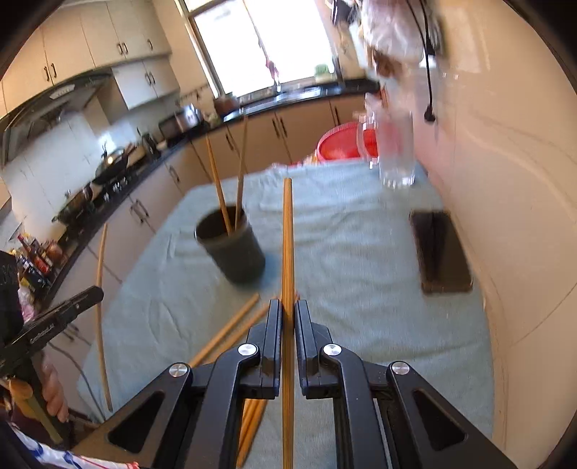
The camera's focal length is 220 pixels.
- the depth at the point at (385, 160)?
A. 25.0 inches
B. 15.2 inches
- B. 15.2 inches
- What distance is the point at (139, 210) from the camera at?
A. 20.9 inches
B. 42.5 inches
- B. 42.5 inches
- Work out how far the point at (134, 120) is from the camera's viewpoint.
A. 55.5 inches
B. 35.5 inches
- A. 55.5 inches
- What's the distance from my viewpoint to the point at (217, 148)?
A. 27.4 inches
B. 59.4 inches
C. 40.4 inches
D. 18.6 inches
- B. 59.4 inches
- How far does the camera sit from the point at (337, 172)?
A. 11.8 inches
B. 19.7 inches
- B. 19.7 inches
- I want to know how far the point at (299, 68) is from the camera.
A. 83.5 inches
B. 25.3 inches
C. 37.7 inches
D. 56.1 inches
- D. 56.1 inches
- How far away from the viewer does the point at (145, 185) sit?
A. 43.7 inches
B. 28.1 inches
- A. 43.7 inches
